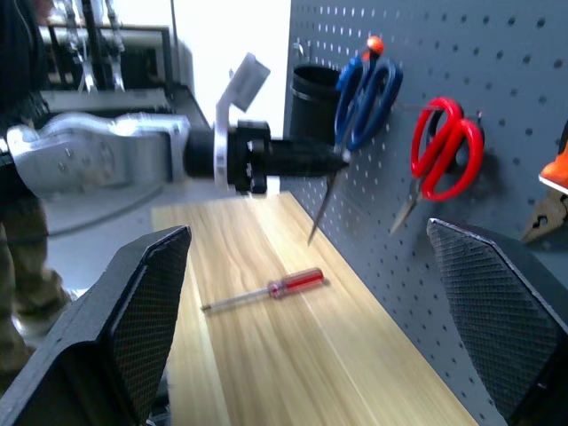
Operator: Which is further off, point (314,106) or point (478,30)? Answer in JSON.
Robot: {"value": "point (314,106)"}
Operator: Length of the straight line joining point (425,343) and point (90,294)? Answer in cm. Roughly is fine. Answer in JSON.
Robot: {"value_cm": 44}
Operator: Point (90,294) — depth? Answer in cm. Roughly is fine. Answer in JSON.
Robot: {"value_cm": 6}
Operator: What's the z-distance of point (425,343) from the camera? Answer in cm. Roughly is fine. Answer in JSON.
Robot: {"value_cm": 42}
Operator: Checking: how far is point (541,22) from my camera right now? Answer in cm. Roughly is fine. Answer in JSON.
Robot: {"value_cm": 24}
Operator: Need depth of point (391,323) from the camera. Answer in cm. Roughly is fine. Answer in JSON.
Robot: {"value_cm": 45}
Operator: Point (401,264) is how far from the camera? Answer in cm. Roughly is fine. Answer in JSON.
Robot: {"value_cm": 44}
